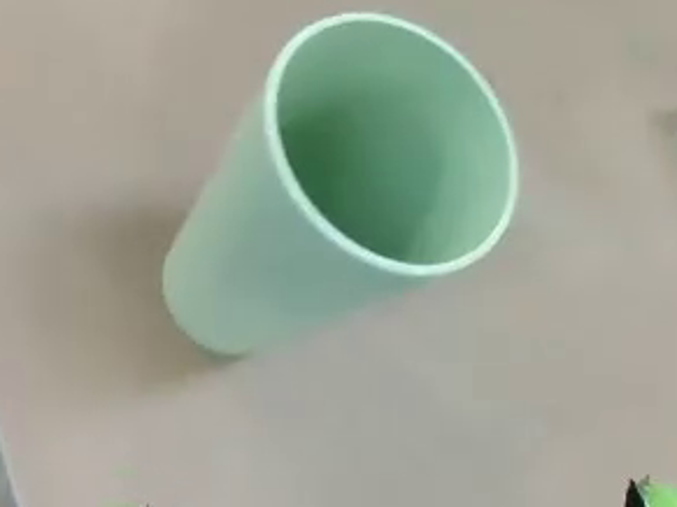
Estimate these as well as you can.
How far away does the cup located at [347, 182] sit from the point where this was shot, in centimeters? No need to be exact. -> Around 34 centimeters.
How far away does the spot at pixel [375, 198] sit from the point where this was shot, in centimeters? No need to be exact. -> Around 34 centimeters.
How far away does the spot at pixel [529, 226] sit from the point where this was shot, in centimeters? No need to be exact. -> Around 48 centimeters.
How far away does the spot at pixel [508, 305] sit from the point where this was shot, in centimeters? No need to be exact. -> Around 45 centimeters.
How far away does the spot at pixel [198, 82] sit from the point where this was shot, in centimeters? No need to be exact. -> Around 41 centimeters.
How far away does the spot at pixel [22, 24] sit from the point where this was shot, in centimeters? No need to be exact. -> Around 38 centimeters.
